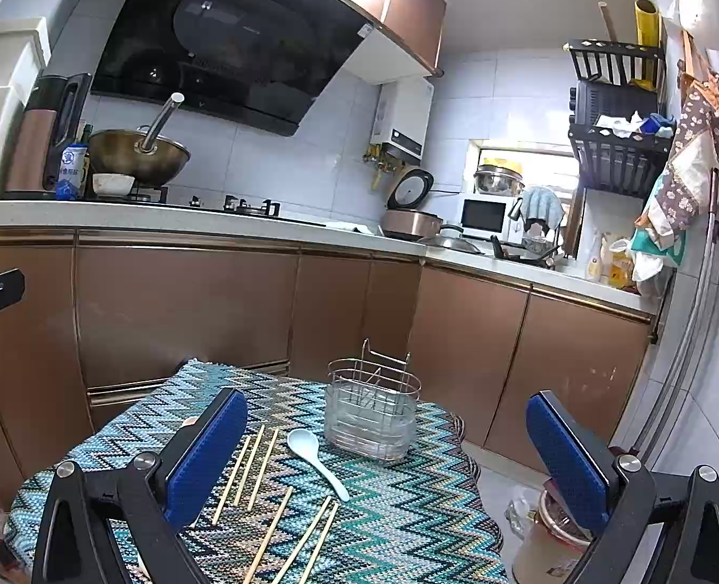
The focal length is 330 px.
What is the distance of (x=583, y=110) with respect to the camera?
0.88 meters

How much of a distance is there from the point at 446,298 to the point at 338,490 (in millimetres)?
945

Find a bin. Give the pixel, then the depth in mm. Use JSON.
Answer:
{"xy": [548, 546], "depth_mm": 501}

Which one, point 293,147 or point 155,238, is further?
point 293,147

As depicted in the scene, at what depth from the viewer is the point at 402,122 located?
5.258 ft

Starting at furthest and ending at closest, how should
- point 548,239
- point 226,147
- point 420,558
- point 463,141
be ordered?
point 463,141
point 548,239
point 226,147
point 420,558

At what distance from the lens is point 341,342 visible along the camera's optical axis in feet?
3.45

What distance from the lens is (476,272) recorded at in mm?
1133

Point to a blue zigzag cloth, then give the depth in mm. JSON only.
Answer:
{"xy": [411, 535], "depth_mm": 317}

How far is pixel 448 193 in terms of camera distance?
1.80 meters

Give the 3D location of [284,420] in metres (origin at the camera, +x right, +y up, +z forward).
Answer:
(-0.136, -0.226, 0.539)

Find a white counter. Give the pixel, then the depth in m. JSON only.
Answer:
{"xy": [193, 224], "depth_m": 0.617}

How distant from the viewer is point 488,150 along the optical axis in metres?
1.71

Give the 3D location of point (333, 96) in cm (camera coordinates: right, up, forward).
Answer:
(-14.7, 96.8, 141.6)

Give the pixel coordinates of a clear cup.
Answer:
(371,409)

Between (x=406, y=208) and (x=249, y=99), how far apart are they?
1.07 metres

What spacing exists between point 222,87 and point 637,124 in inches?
55.74

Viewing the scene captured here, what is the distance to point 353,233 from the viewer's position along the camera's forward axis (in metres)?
0.97

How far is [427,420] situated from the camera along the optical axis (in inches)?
23.89

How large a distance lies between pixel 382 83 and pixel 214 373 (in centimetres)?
163.6

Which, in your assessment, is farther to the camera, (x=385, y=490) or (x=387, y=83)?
(x=387, y=83)
